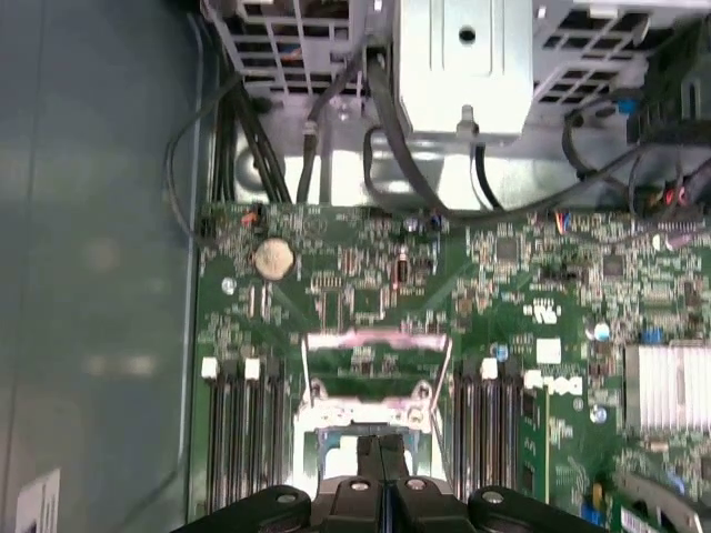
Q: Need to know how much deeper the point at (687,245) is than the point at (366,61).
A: 5.9 cm.
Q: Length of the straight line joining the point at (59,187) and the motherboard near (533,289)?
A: 21.4 cm.
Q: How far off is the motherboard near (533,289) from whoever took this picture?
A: 23.4 cm.
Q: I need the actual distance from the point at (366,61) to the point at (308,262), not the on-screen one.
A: 10.1 cm.
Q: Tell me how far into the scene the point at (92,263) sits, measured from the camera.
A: 13.8 cm.
